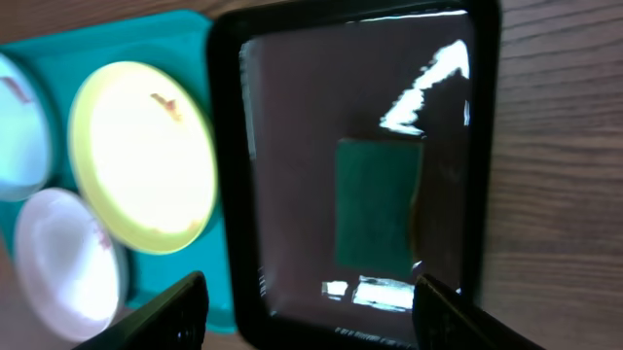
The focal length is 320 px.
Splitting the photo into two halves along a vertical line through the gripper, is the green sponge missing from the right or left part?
left
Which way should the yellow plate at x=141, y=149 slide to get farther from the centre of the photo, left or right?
left
